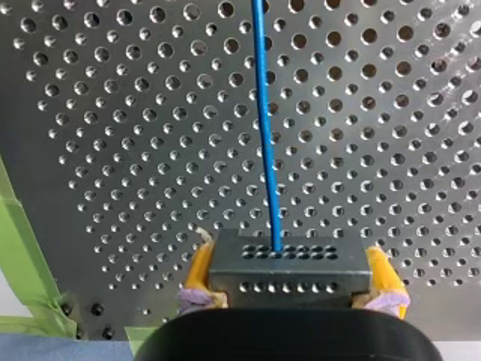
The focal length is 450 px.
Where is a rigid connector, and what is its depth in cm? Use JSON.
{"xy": [289, 260], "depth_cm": 11.9}
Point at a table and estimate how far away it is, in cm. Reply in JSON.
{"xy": [453, 149], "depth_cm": 29.3}
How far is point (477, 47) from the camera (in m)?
0.26
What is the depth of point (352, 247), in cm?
12.4
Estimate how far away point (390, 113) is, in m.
0.28
